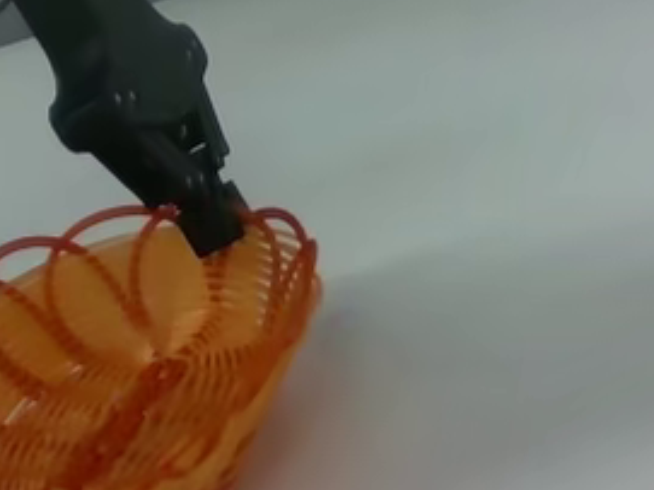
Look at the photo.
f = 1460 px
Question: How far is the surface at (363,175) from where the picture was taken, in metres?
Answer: 0.63 m, roughly.

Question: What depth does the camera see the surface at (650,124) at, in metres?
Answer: It's 0.62 m away.

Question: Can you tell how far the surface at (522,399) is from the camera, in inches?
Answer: It's roughly 18 in from the lens.

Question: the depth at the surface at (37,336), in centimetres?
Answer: Depth: 48 cm.

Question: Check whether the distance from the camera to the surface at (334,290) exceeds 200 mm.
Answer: Yes

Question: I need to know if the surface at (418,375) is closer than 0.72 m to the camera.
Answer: Yes

